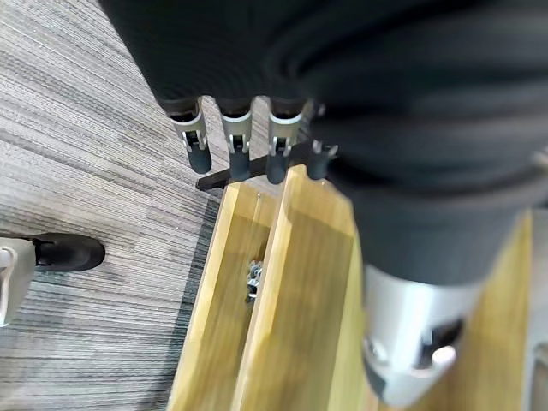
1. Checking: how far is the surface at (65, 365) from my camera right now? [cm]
45.8 cm
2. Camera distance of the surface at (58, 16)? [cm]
45.4 cm
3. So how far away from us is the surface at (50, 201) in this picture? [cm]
44.8 cm
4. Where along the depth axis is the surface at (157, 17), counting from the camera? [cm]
4.9 cm
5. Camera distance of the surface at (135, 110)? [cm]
52.5 cm
